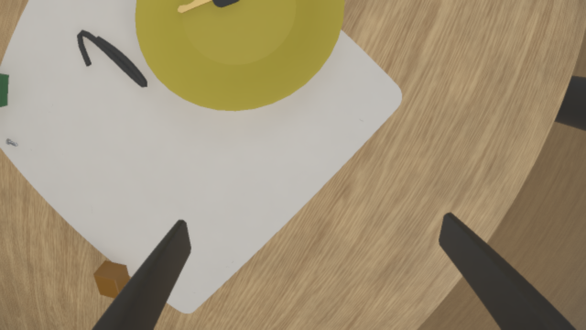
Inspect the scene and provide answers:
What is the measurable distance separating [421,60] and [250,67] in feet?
0.537

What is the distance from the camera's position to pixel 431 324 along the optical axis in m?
1.325

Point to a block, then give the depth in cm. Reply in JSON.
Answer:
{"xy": [111, 278], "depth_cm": 29.7}

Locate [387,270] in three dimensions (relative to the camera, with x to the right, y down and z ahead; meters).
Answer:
(0.114, 0.127, 0.333)

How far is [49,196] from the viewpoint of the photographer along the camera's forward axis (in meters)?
0.300

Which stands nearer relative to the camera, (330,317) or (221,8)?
(221,8)

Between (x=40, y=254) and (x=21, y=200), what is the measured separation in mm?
91

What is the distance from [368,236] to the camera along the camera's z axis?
1.041ft

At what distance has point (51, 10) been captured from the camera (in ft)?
0.760

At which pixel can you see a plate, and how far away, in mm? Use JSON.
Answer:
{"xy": [237, 48], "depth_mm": 252}

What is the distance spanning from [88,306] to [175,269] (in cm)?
43.1

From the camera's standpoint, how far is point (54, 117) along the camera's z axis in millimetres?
270

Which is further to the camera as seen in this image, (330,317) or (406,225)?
(330,317)

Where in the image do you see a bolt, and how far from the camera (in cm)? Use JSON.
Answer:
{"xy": [10, 142], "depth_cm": 27.1}

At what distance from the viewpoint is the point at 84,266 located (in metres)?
0.335

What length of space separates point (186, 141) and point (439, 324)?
1.647m

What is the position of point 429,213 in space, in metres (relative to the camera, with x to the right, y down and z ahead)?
(0.154, 0.054, 0.310)

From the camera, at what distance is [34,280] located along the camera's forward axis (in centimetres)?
35.1

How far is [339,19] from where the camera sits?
227 millimetres
